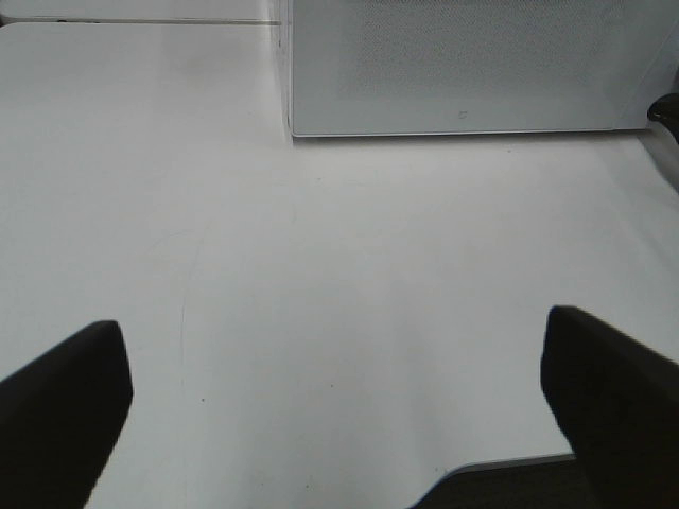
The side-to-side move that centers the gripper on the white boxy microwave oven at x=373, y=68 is 0.038 m to the right.
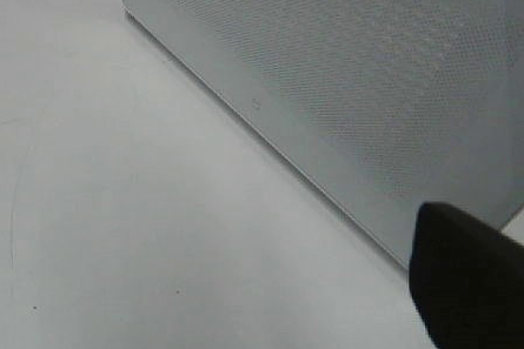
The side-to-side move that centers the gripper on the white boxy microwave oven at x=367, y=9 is 0.101 m to the right.
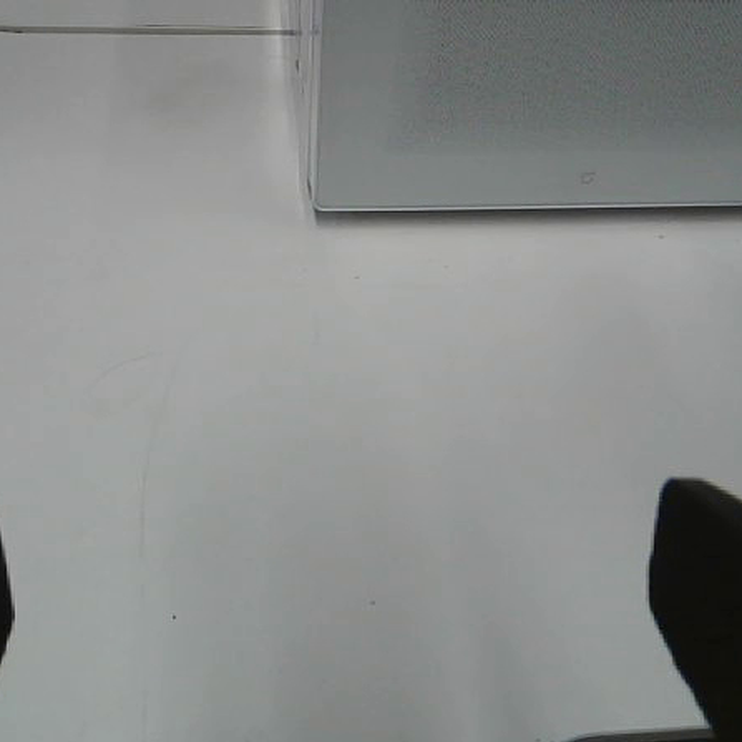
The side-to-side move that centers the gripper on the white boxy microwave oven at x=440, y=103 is 0.068 m to the right.
